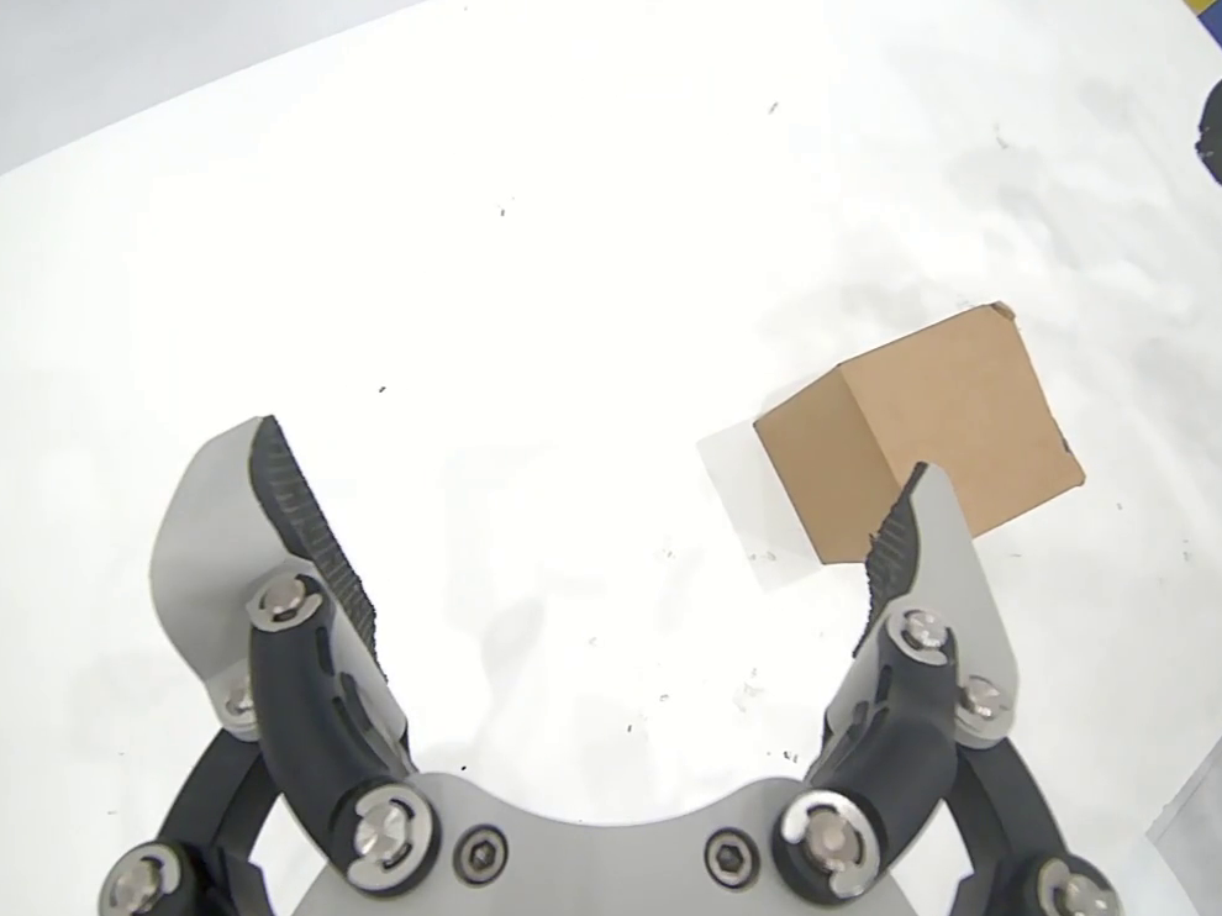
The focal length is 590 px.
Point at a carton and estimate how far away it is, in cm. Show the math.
Location: (931, 433)
Opposite edges: (791, 500), (1041, 390)
Size in the image = √((1041 − 791)² + (500 − 390)²) = 273 px
True size ≈ 11.0 cm
Distance = focal length × true size ÷ size in the image = 590 × 11.0 ÷ 273 = 23.8 cm
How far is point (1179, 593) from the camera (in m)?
0.321
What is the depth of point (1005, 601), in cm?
30.1
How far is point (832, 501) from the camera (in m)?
0.261
